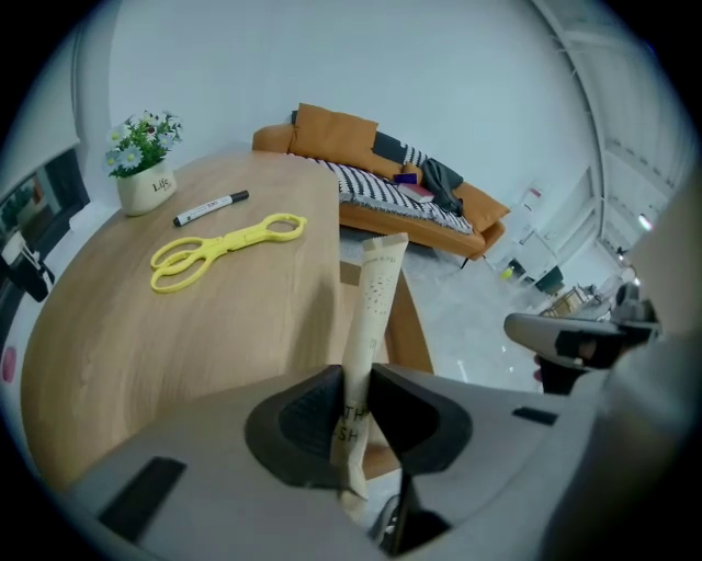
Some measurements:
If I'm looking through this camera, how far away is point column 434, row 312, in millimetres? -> about 919 millimetres
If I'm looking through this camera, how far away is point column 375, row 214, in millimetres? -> about 814 millimetres
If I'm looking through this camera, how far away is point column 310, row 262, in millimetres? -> about 225 millimetres
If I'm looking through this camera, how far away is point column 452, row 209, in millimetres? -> about 1028 millimetres
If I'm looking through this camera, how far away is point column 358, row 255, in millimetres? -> about 997 millimetres
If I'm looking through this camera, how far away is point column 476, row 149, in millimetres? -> about 1049 millimetres
